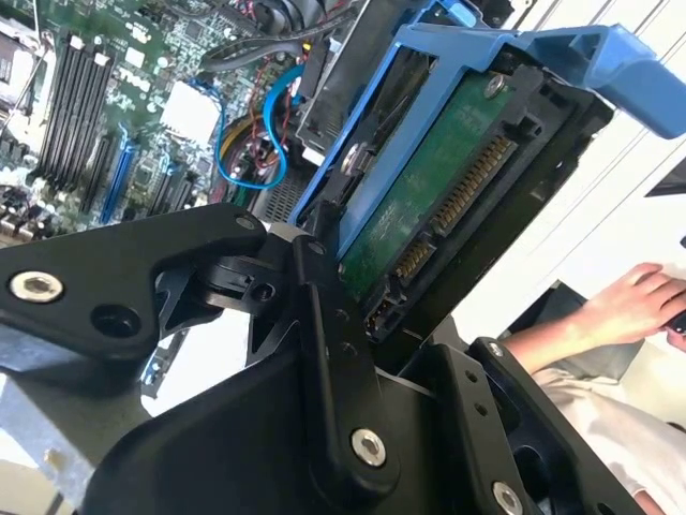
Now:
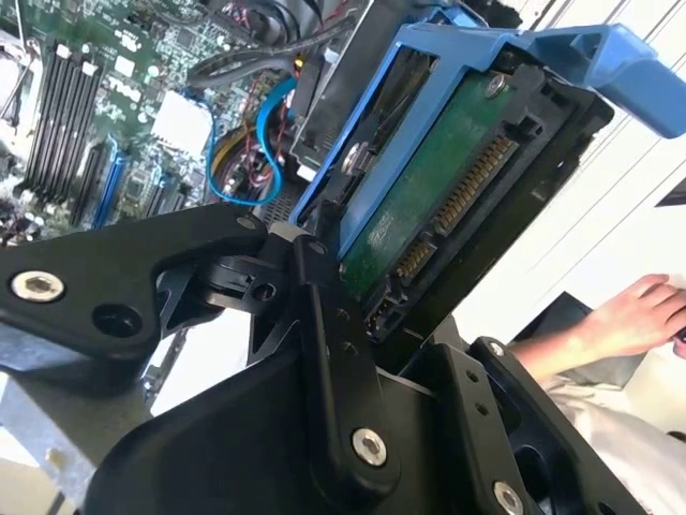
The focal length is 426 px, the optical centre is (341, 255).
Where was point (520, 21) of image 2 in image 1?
[512, 10]
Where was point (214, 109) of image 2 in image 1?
[221, 99]
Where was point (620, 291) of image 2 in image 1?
[614, 280]
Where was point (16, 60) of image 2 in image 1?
[31, 51]
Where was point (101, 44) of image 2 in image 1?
[112, 36]
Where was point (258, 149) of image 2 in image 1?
[264, 137]
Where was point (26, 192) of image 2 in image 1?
[38, 180]
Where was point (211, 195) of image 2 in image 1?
[218, 182]
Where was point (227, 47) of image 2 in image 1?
[234, 38]
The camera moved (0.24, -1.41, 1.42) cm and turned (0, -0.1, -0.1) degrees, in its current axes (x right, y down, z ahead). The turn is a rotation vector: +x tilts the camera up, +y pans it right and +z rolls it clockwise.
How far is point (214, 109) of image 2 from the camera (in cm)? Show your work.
In image 1: (221, 99)
Lens distortion: small
Corrected for the turn = (221, 99) rotated by (0, 0.1, 0.1) degrees = (222, 99)
Shift in y = 99 − 109 = -10 px
Pixels from centre = 99 − 255 = -156 px
Depth = (focal length × move down − pixels from centre × move ahead) / shift = (426 × (-1.41) − (-156) × 1.42) / (-10) = (-600.66 − (-221.52)) / (-10) = -379.14 / (-10) = 37.9 cm
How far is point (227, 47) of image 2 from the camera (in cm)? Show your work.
In image 1: (234, 38)
Lens distortion: small
Corrected for the turn = (234, 38) rotated by (0, 0.1, 0.1) degrees = (235, 38)
Shift in y = 38 − 47 = -9 px, too small to triangulate
Estimated depth ≈ 33.5 cm
